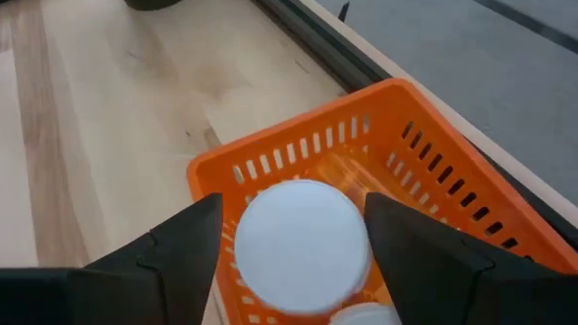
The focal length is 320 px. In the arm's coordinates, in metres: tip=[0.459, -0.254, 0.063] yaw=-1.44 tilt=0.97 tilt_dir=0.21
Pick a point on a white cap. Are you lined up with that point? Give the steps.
White cap: at (301, 237)
Where the gripper would land if lowered straight down: (295, 205)
Gap right in the image ≈ 0.002 m
Gap up in the image ≈ -0.011 m
Image right, in the arm's axes = (cos(yaw), sin(yaw)) = (cos(-1.44), sin(-1.44)) = (0.130, -0.991)
Image up, in the arm's axes = (-sin(yaw), cos(yaw)) = (0.991, 0.130)
Move = gap right * image right + gap up * image up = 0.002 * (0.130, -0.991) + (-0.011) * (0.991, 0.130) = (-0.011, -0.003) m
Goal = tip + move = (0.459, -0.254) + (-0.011, -0.003) = (0.448, -0.257) m
Length of the move = sqrt((-0.011)^2 + (-0.003)^2) = 0.011 m
Lined up (within 0.02 m)? 0.011 < 0.02, so yes
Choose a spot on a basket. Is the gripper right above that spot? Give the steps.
Basket: at (384, 120)
Where the gripper would land if lowered straight down: (295, 205)
Gap right in the image ≈ 0.047 m
Gap up in the image ≈ 0.056 m
Image right, in the arm's axes = (cos(yaw), sin(yaw)) = (cos(-1.44), sin(-1.44)) = (0.130, -0.991)
Image up, in the arm's axes = (-sin(yaw), cos(yaw)) = (0.991, 0.130)
Move = gap right * image right + gap up * image up = 0.047 * (0.130, -0.991) + 0.056 * (0.991, 0.130) = (0.062, -0.039) m
Goal = tip + move = (0.459, -0.254) + (0.062, -0.039) = (0.521, -0.293) m
Length of the move = sqrt(0.062^2 + (-0.039)^2) = 0.073 m
Lined up (within 0.02 m)? 0.073 >= 0.02, so no
